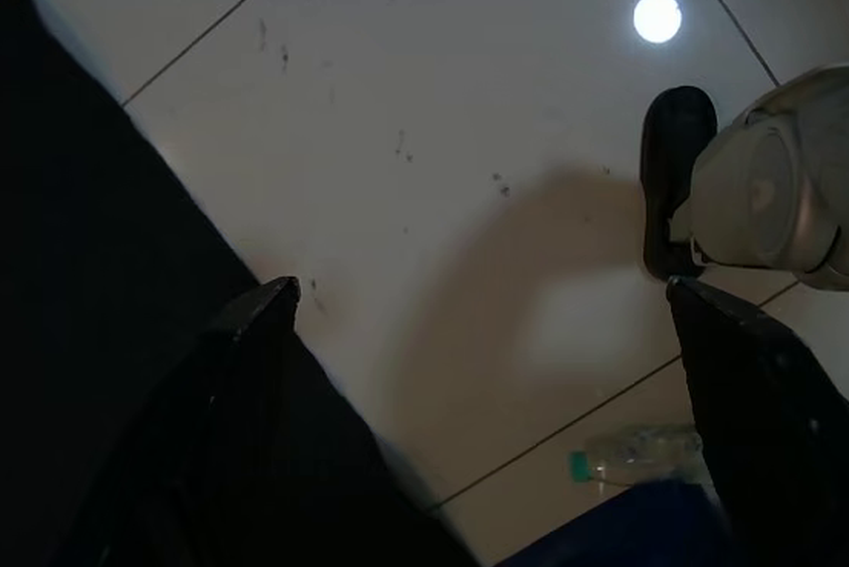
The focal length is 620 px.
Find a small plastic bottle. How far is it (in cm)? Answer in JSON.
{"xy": [637, 457], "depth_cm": 58.9}
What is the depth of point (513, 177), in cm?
60.1
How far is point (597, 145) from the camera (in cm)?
58.6
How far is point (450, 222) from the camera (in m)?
0.615
